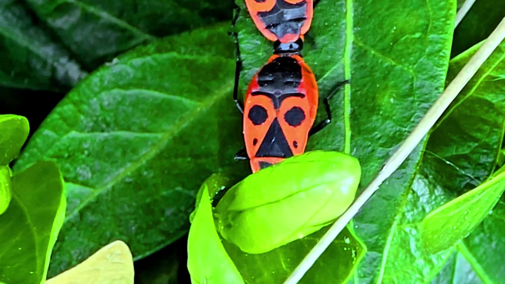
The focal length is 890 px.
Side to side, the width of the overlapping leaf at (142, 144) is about 12 millimetres.
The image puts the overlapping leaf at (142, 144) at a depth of 65 millimetres.
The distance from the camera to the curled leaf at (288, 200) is 47 millimetres.
